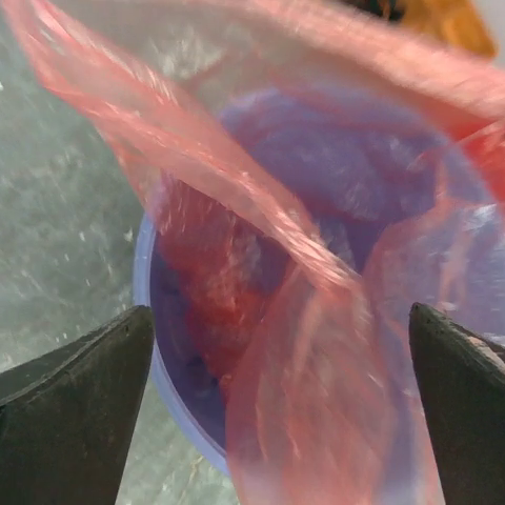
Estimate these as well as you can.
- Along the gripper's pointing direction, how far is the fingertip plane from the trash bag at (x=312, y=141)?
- 15.5 centimetres ahead.
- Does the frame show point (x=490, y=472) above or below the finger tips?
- In the frame, point (x=490, y=472) is below the finger tips.
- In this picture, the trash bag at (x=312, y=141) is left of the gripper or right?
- Right, that's it.
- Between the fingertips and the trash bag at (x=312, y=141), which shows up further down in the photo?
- The fingertips are further down in the photo.
